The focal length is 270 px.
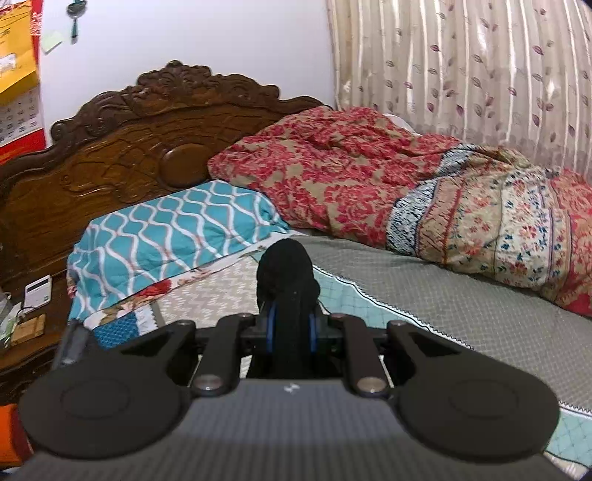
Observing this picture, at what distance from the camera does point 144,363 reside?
2.30 inches

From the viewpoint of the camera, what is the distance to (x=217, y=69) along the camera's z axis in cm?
91.8

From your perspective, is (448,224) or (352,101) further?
(352,101)

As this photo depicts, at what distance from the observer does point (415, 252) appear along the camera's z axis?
574 mm

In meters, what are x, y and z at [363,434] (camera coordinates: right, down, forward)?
(0.014, 0.037, 0.040)

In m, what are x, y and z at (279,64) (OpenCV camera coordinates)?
(-0.048, -0.773, 1.063)

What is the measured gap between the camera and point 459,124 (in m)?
0.916

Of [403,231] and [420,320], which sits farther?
[403,231]

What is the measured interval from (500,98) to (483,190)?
0.544m

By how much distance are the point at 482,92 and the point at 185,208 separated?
1.166m

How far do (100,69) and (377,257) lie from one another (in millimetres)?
1070

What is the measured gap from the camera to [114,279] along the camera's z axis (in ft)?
1.892

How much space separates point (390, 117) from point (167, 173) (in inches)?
35.11

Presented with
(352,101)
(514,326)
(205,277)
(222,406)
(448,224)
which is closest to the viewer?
(222,406)

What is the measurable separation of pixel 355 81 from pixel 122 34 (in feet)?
3.561

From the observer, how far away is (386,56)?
1.043 metres

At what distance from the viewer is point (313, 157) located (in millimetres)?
905

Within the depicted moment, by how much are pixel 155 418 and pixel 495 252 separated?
0.575m

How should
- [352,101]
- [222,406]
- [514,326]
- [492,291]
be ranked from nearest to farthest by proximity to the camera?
1. [222,406]
2. [514,326]
3. [492,291]
4. [352,101]

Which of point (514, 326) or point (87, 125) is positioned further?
point (87, 125)

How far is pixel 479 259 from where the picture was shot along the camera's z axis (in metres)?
0.455

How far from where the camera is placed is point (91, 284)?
22.56 inches

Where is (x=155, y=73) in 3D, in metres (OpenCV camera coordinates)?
(-0.480, -0.584, 0.772)
